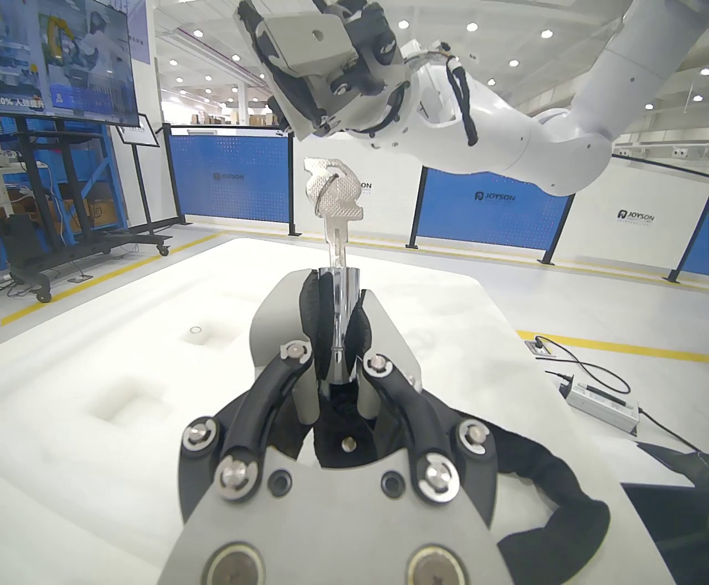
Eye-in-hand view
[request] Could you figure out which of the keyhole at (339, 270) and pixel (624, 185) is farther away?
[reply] Pixel (624, 185)
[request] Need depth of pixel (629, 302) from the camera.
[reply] About 208 cm
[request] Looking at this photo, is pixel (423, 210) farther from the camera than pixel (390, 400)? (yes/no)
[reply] Yes
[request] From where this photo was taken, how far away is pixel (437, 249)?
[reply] About 300 cm
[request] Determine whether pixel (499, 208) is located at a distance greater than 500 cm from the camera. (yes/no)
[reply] No
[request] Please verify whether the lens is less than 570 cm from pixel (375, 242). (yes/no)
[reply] Yes
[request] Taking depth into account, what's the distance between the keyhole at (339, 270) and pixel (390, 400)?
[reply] About 6 cm
